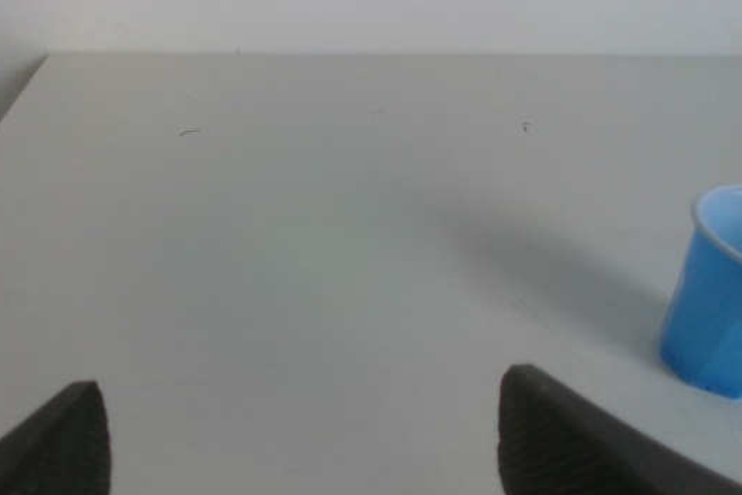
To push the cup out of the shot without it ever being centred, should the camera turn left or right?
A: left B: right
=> A
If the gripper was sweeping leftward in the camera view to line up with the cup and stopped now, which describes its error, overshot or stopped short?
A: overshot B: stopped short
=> A
